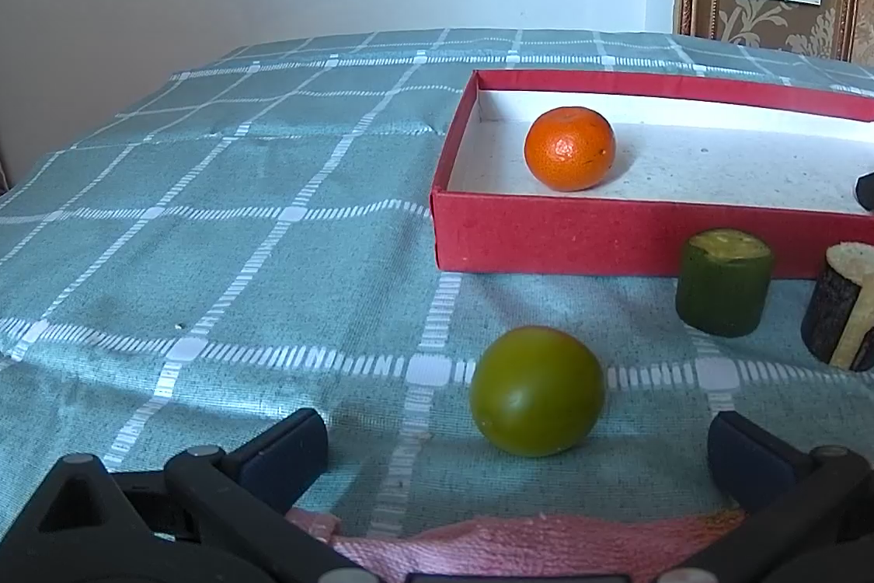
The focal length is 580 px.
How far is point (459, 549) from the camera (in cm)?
11.6
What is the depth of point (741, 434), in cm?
11.7
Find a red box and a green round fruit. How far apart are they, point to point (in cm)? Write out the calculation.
Red box: at (769, 162), depth ≈ 32.4 cm
Green round fruit: at (536, 389), depth ≈ 13.6 cm
Offset in the image plane ≈ 17.6 cm
Depth offset = 32.4 - 13.6 = 18.8 cm
Total distance = sqrt(offset in the image plane^2 + depth offset^2) = sqrt(17.6^2 + 18.8^2) = 25.8 cm
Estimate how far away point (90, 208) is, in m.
0.279
